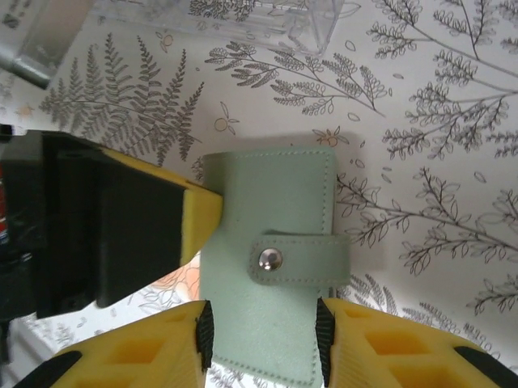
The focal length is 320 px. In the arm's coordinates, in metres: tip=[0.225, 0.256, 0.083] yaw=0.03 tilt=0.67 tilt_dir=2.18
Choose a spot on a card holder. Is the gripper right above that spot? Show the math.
Card holder: at (271, 202)
Spot straight below the gripper: (308, 285)
Gap right in the image: about -0.018 m
Gap up in the image: about 0.038 m
Image right, in the arm's axes = (cos(yaw), sin(yaw)) = (cos(0.03), sin(0.03)) = (1.000, 0.030)
Image up, in the arm's axes = (-sin(yaw), cos(yaw)) = (-0.030, 1.000)
Move = gap right * image right + gap up * image up = -0.018 * (1.000, 0.030) + 0.038 * (-0.030, 1.000) = (-0.019, 0.037) m
New position = tip + move = (0.225, 0.256) + (-0.019, 0.037) = (0.206, 0.293) m
Length of the move = sqrt((-0.019)^2 + 0.037^2) = 0.042 m
Lined up (within 0.02 m)? 0.042 >= 0.02, so no
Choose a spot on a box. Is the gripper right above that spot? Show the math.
Box: at (243, 16)
Spot straight below the gripper: (308, 285)
Gap right in the image: about -0.039 m
Gap up in the image: about 0.149 m
Image right, in the arm's axes = (cos(yaw), sin(yaw)) = (cos(0.03), sin(0.03)) = (1.000, 0.030)
Image up, in the arm's axes = (-sin(yaw), cos(yaw)) = (-0.030, 1.000)
Move = gap right * image right + gap up * image up = -0.039 * (1.000, 0.030) + 0.149 * (-0.030, 1.000) = (-0.043, 0.148) m
New position = tip + move = (0.225, 0.256) + (-0.043, 0.148) = (0.182, 0.404) m
Length of the move = sqrt((-0.043)^2 + 0.148^2) = 0.154 m
Lined up (within 0.02 m)? 0.154 >= 0.02, so no
